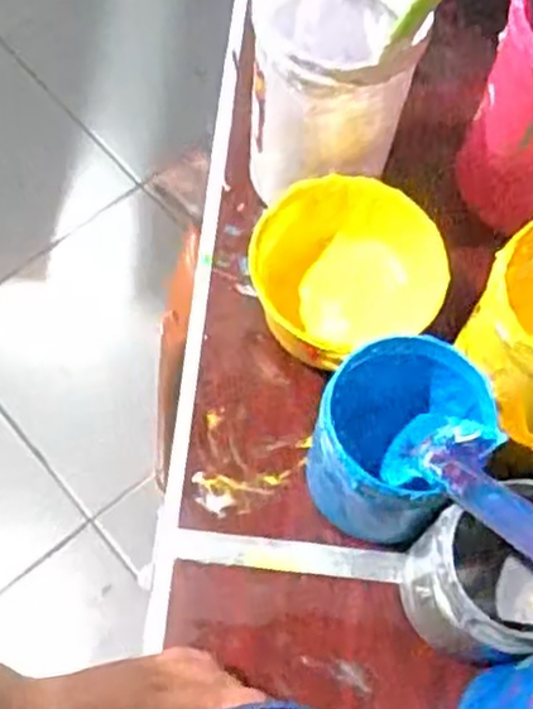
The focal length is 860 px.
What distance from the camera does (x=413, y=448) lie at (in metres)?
0.467

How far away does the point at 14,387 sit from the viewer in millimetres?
1728

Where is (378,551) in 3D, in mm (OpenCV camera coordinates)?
(65, 117, 502)

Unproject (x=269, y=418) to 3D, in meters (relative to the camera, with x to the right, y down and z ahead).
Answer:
(0.001, 0.041, 0.533)

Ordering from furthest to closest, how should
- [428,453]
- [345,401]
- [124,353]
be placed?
1. [124,353]
2. [345,401]
3. [428,453]

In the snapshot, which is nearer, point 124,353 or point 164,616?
point 164,616

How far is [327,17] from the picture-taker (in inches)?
21.65

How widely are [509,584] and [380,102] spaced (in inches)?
10.74

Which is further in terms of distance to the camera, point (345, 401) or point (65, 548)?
point (65, 548)

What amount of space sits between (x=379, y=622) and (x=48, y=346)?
52.02 inches

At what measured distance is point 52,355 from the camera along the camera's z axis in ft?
5.603

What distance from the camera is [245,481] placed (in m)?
0.517

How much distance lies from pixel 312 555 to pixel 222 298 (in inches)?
7.12

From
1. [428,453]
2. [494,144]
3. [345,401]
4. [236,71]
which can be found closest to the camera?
[428,453]

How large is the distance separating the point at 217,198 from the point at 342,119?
0.458 feet

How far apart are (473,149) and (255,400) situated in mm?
219

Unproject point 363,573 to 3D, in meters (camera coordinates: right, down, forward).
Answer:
(0.056, 0.129, 0.495)

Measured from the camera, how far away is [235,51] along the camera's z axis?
649mm

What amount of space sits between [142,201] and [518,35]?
1084mm

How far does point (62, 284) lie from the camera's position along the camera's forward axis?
1.651 meters

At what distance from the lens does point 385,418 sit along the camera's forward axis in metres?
0.502

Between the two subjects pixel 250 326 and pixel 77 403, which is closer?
pixel 250 326

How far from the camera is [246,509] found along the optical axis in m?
0.511
